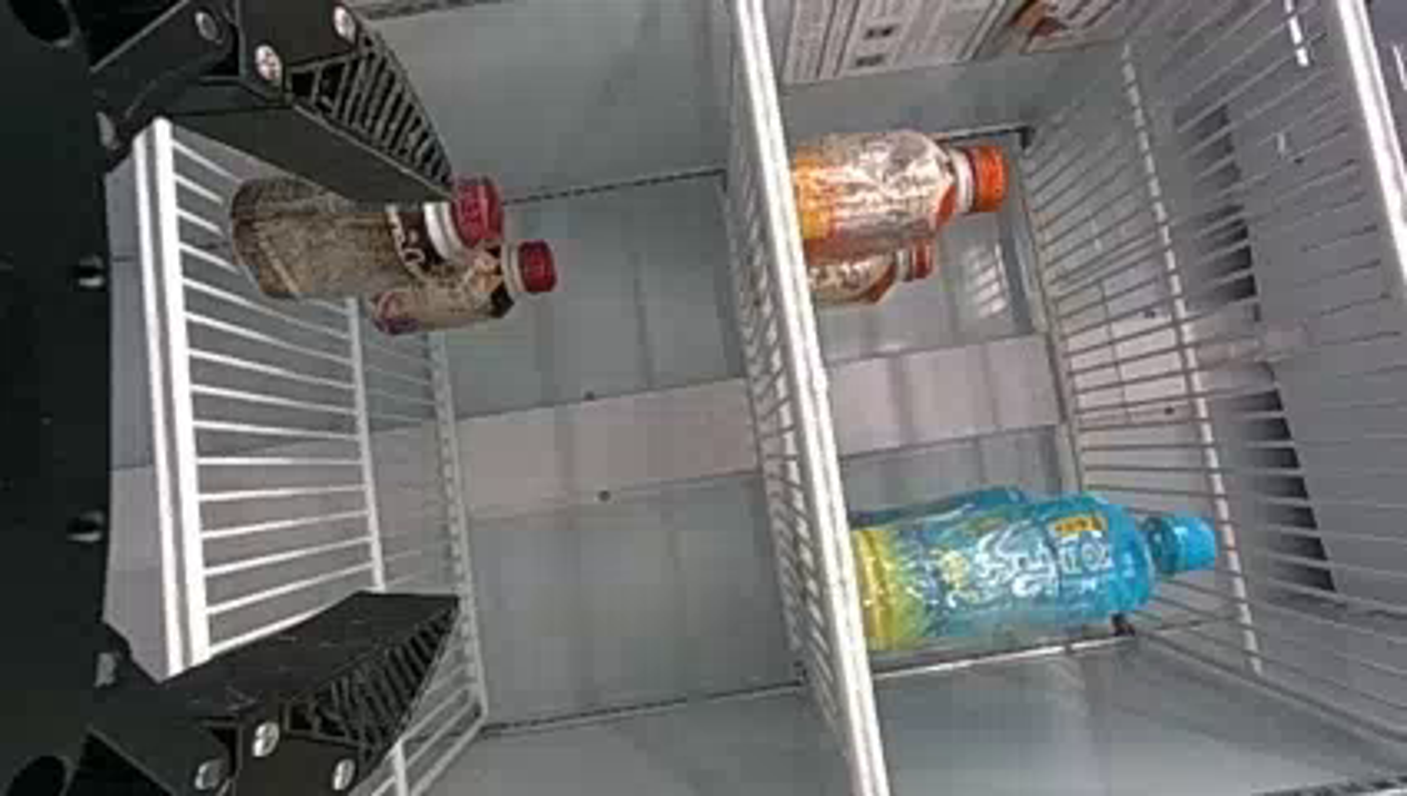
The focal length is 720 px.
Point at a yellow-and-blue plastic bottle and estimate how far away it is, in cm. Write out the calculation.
Position in the image: (1003, 562)
Opposite edges: (1027, 498), (1047, 629)
Apparent size = sqrt((1047 - 1027)^2 + (629 - 498)^2) = 133 px
Actual size: about 6.8 cm
Depth = focal length * actual size / apparent size = 720 * 6.8 / 133 = 36.8 cm
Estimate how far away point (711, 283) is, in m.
0.679
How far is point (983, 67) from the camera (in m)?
0.542
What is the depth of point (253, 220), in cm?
36.2
